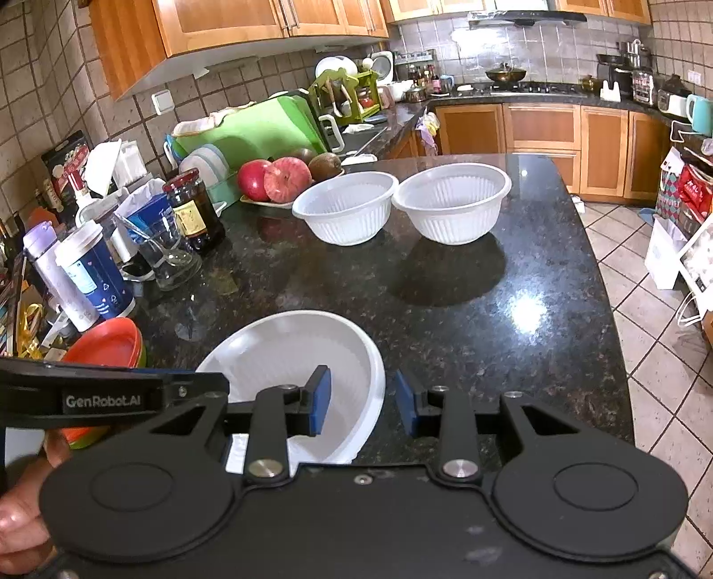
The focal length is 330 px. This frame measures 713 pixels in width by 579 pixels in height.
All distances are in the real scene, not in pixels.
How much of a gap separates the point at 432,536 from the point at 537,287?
0.28m

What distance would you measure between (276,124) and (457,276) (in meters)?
0.56

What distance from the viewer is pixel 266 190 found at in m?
0.52

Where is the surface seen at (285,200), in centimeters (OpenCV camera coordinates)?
(-13.4, -15.3, 52.9)

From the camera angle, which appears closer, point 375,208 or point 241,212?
point 375,208

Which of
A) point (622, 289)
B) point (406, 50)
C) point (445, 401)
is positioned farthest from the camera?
point (406, 50)

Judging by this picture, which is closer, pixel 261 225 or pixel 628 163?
pixel 261 225

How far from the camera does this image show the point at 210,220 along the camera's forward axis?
49.5 cm

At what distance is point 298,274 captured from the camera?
0.38m

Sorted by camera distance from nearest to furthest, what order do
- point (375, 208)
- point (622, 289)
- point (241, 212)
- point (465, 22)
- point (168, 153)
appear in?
point (375, 208) → point (241, 212) → point (168, 153) → point (622, 289) → point (465, 22)

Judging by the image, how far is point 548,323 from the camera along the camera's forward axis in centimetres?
24.2

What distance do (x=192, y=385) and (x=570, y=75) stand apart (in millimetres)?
3285

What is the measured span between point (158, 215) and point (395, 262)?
428mm

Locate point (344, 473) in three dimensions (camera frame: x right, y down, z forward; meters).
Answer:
(-0.004, 0.034, 0.056)

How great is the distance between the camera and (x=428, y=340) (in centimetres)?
26.2

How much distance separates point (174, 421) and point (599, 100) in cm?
275.0

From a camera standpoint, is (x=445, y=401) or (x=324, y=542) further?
(x=445, y=401)

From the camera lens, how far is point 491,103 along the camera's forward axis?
6.655 feet

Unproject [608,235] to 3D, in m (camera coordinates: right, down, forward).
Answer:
(1.716, -0.401, 1.869)

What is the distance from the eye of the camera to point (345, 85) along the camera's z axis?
5.482 ft

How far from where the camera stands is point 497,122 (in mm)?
2110

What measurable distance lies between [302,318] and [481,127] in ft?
8.26

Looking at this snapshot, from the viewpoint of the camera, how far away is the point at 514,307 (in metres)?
0.27
